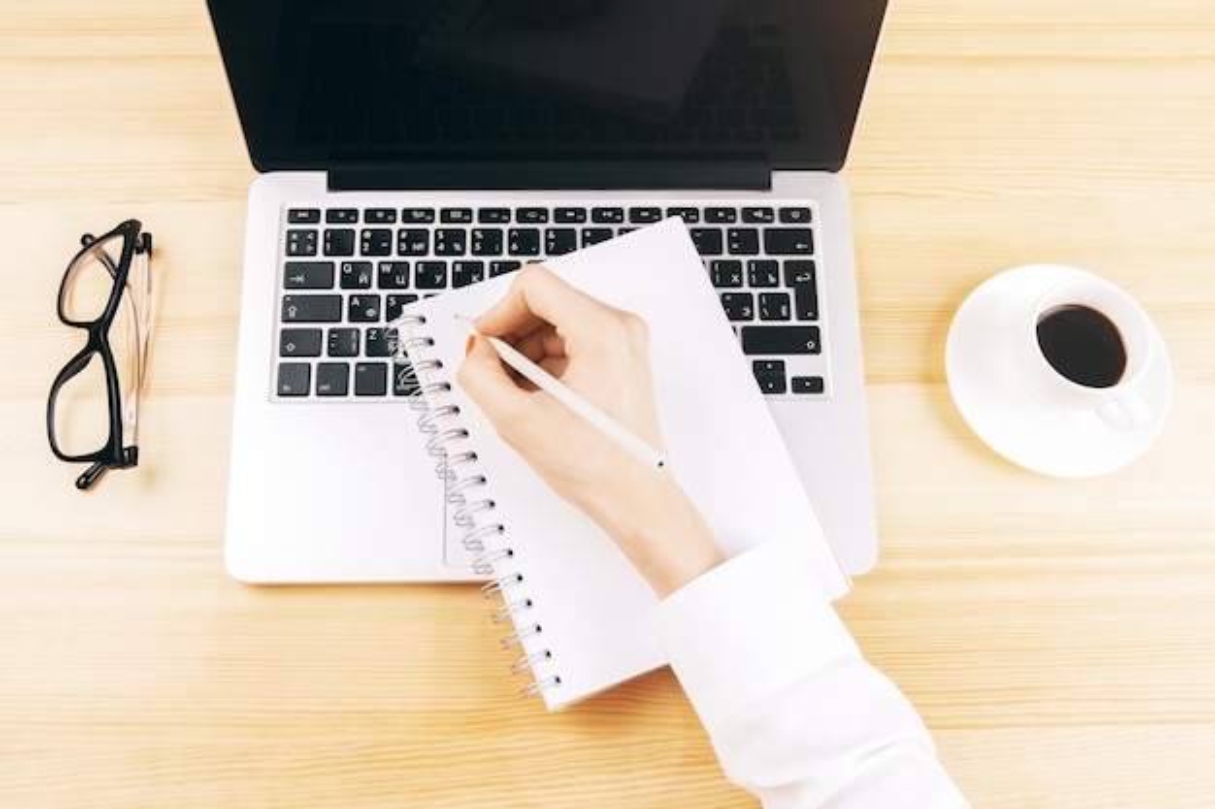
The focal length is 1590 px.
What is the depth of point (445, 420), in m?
0.79
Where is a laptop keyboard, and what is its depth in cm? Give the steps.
Position in the image: (499, 241)
Edge pixels: (282, 288), (818, 276)
Apparent span = sqrt((818 - 282)^2 + (288 - 276)^2) = 536 px
Physical span: about 28.3 cm
Distance from the camera = focal length * physical span / apparent span = 1590 * 28.3 / 536 = 83.9 cm
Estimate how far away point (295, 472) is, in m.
0.81
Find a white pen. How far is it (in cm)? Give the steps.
Position in the image: (571, 400)
Edge pixels: (457, 315), (664, 466)
Apparent span = sqrt((664 - 457)^2 + (466 - 315)^2) = 256 px
Physical span: about 12.0 cm
Distance from the camera = focal length * physical span / apparent span = 1590 * 12.0 / 256 = 74.5 cm
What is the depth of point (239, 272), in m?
0.86
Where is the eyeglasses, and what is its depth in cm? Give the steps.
Position in the image: (103, 354)
Edge pixels: (88, 487), (119, 226)
Apparent span = sqrt((119 - 88)^2 + (487 - 226)^2) = 263 px
Physical span: about 13.8 cm
Distance from the camera = focal length * physical span / apparent span = 1590 * 13.8 / 263 = 83.4 cm
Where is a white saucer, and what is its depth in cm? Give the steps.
Position in the image: (1016, 406)
Edge pixels: (957, 311), (1124, 464)
Apparent span = sqrt((1124 - 957)^2 + (464 - 311)^2) = 226 px
Physical span: about 11.6 cm
Distance from the camera = focal length * physical span / apparent span = 1590 * 11.6 / 226 = 81.6 cm
